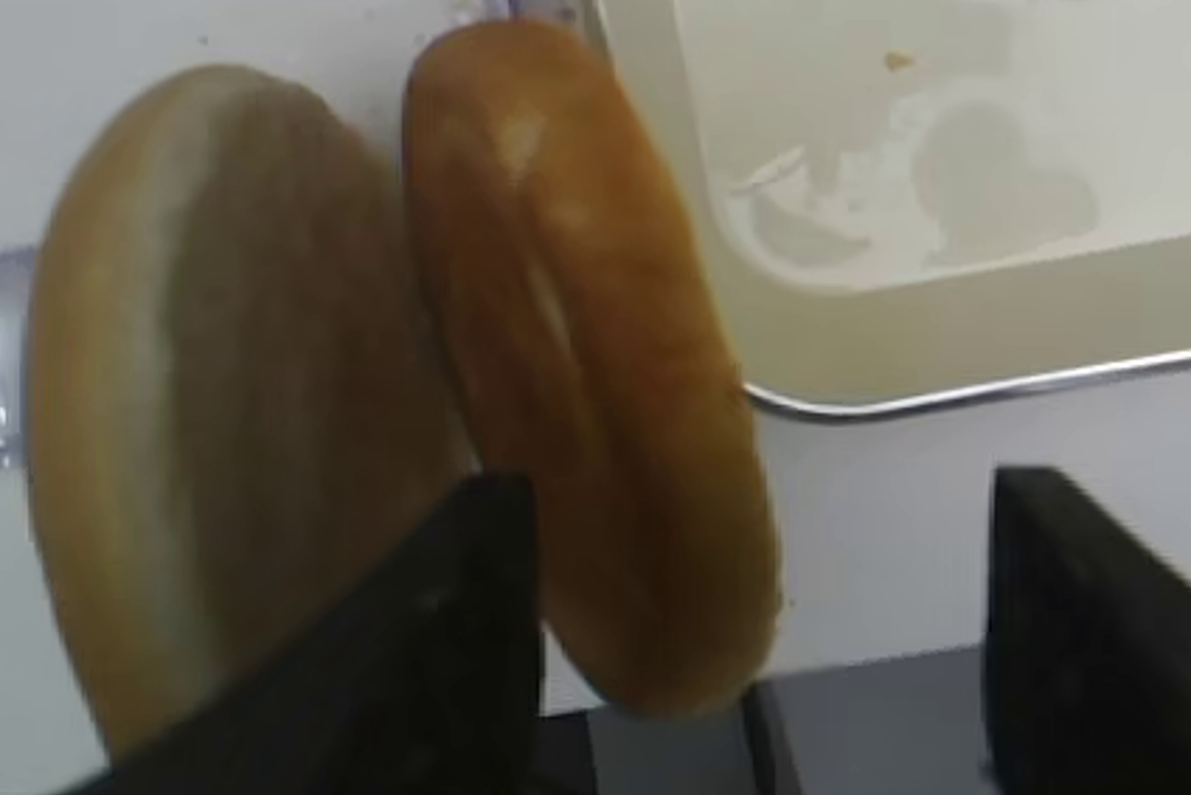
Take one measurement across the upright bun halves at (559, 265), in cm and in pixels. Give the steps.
Physical span ≈ 8.0 cm
Opposite edges: (480, 22), (704, 708)
Span in the image = √((704 - 480)² + (708 - 22)²) = 722 px
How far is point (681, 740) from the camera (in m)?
0.626
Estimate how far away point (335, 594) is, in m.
0.152
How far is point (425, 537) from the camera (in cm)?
10.2
